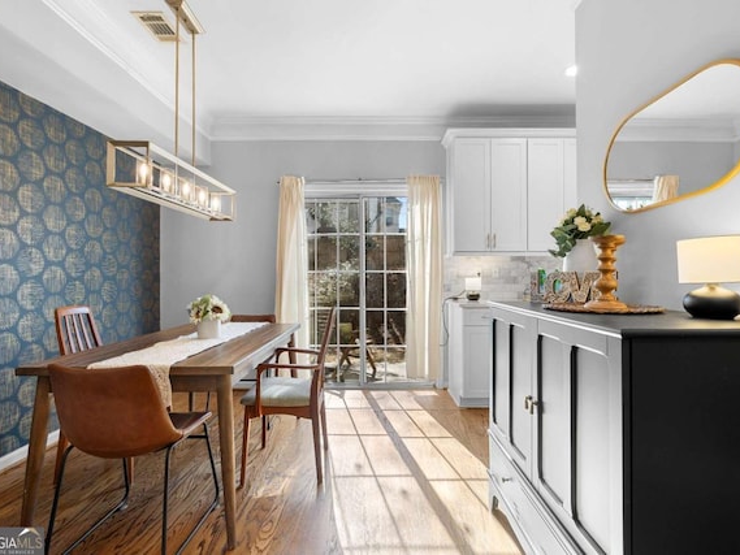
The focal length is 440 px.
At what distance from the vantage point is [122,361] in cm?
208

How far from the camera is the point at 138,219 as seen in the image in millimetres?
4166

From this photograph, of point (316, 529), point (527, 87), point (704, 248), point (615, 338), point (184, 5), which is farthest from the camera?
point (527, 87)

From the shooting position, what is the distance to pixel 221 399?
6.37ft

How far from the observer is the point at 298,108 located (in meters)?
4.20

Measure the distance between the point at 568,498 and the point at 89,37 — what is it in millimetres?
3361

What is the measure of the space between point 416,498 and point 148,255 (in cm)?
346

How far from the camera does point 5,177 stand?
2.63 m

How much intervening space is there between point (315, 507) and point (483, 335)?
217 cm

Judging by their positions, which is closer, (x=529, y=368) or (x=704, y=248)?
(x=704, y=248)

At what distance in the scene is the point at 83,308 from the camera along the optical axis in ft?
8.92

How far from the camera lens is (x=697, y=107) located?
4.81 ft

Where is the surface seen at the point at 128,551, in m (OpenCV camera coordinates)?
(-1.01, 1.15, 1.86)

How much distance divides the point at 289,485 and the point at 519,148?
11.1ft

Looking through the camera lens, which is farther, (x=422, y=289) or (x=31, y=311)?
(x=422, y=289)

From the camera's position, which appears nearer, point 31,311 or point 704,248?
point 704,248

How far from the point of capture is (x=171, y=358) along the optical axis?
2110 millimetres

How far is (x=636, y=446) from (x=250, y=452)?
2.46 m

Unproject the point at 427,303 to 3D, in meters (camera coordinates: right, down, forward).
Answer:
(0.57, 0.26, 4.39)

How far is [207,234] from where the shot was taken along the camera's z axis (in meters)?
4.55

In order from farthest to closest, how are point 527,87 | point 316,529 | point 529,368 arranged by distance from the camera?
point 527,87, point 316,529, point 529,368

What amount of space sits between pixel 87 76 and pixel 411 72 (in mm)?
2203

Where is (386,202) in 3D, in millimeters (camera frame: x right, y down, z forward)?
(178, -782, 4560)
